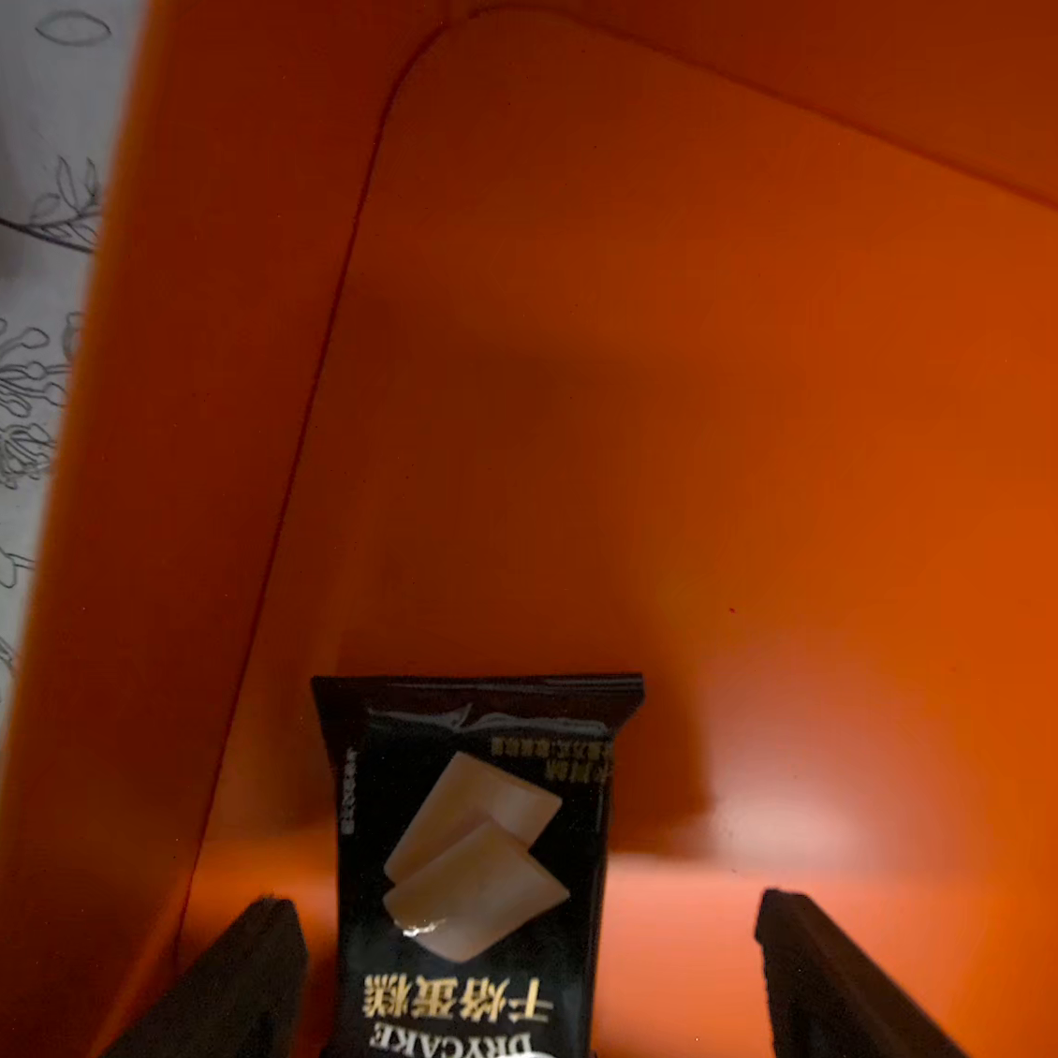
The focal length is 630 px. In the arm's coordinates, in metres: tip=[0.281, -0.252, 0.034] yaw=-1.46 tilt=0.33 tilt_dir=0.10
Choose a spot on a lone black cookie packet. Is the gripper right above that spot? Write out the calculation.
Lone black cookie packet: pixel (472, 855)
Spot straight below the gripper: (517, 901)
Gap right in the picture ≈ -0.007 m
Gap up in the picture ≈ 0.008 m
Picture right, in the arm's axes = (cos(yaw), sin(yaw)) = (cos(-1.46), sin(-1.46)) = (0.111, -0.994)
Picture up, in the arm's axes = (-sin(yaw), cos(yaw)) = (0.994, 0.111)
Move = gap right × picture right + gap up × picture up = -0.007 × (0.111, -0.994) + 0.008 × (0.994, 0.111) = (0.007, 0.008) m
New position = tip + move = (0.281, -0.252) + (0.007, 0.008) = (0.288, -0.244) m
Distance to move = √(0.007² + 0.008²) = 0.011 m
Lined up (within 0.02 m)? 0.011 < 0.02, so yes
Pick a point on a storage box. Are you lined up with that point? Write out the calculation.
Storage box: pixel (874, 438)
Spot straight below the gripper: (517, 901)
Gap right in the picture ≈ 0.059 m
Gap up in the picture ≈ 0.068 m
Picture right, in the arm's axes = (cos(yaw), sin(yaw)) = (cos(-1.46), sin(-1.46)) = (0.111, -0.994)
Picture up, in the arm's axes = (-sin(yaw), cos(yaw)) = (0.994, 0.111)
Move = gap right × picture right + gap up × picture up = 0.059 × (0.111, -0.994) + 0.068 × (0.994, 0.111) = (0.074, -0.051) m
New position = tip + move = (0.281, -0.252) + (0.074, -0.051) = (0.355, -0.303) m
Distance to move = √(0.074² + (-0.051)²) = 0.090 m
Lined up (within 0.02 m)? 0.090 ≥ 0.02, so no
